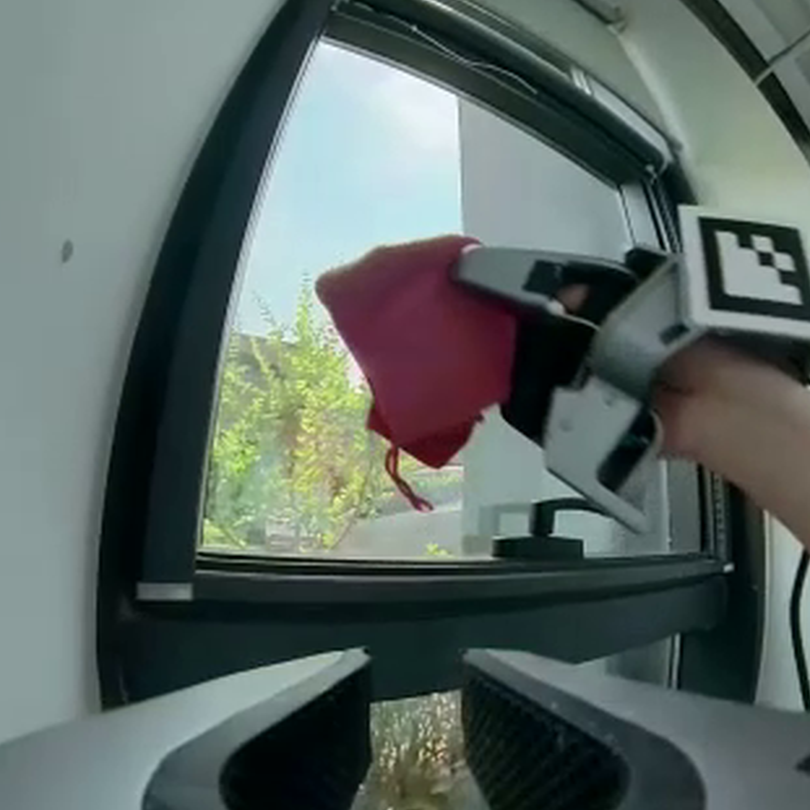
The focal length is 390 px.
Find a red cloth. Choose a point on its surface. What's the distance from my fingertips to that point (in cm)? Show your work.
Where the fingertips would meet: pixel (439, 638), depth ≈ 11.0 cm
Red cloth: pixel (431, 347), depth ≈ 21.7 cm
Ahead = object depth − fingertip depth = 21.7 − 11.0 = 10.7 cm
Right of the fingertips ≈ 0.2 cm
Down from the fingertips ≈ -11.5 cm
Total distance = √(ahead² + right² + down²) = √(10.7² + 0.2² + (-11.5)²) = 15.7 cm
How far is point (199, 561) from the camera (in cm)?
22.9
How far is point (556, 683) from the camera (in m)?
0.08
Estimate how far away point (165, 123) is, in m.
0.15
